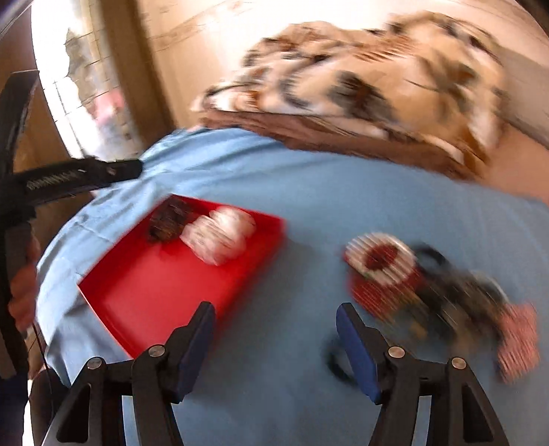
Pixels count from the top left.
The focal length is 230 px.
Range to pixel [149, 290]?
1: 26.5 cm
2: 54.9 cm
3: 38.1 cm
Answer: 1
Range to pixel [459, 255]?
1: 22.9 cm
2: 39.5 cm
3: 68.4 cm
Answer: 1
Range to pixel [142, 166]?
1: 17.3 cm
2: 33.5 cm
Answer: 1
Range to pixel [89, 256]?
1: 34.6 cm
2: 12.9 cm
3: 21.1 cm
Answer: 1
